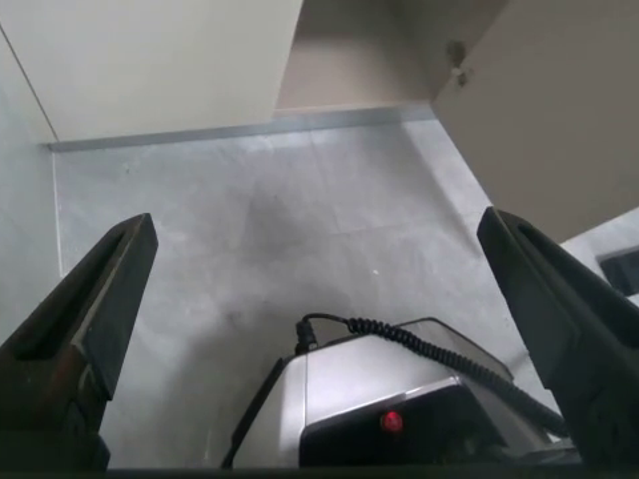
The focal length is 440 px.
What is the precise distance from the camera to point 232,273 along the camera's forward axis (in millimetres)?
837

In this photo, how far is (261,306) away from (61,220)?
1.337 ft

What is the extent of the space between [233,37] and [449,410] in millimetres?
609

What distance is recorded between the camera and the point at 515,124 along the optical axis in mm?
806

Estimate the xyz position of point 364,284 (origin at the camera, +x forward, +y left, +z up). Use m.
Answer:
(0.906, -0.090, -0.093)

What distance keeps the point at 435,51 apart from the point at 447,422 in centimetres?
72.0

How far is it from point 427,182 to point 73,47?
78.0cm

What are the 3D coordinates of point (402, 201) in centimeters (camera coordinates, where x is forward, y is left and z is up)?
(101.9, -18.9, 8.7)

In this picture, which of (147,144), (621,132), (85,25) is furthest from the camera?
(147,144)

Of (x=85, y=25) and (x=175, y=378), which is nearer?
(x=85, y=25)

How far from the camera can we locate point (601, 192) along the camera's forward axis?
0.718 meters

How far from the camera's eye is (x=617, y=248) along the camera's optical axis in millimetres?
1100

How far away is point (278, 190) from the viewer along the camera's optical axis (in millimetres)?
936

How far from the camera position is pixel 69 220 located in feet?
2.557

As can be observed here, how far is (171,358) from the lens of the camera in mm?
747

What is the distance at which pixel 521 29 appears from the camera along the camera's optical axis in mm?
741

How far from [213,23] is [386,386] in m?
0.550

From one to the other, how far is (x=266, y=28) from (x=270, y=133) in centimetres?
34.9

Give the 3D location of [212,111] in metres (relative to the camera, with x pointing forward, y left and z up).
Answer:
(0.765, 0.192, 0.229)

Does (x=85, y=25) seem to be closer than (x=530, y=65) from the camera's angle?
Yes

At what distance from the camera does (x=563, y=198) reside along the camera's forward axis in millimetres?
774

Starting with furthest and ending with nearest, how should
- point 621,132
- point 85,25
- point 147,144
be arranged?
point 147,144
point 621,132
point 85,25

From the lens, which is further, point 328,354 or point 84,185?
point 84,185
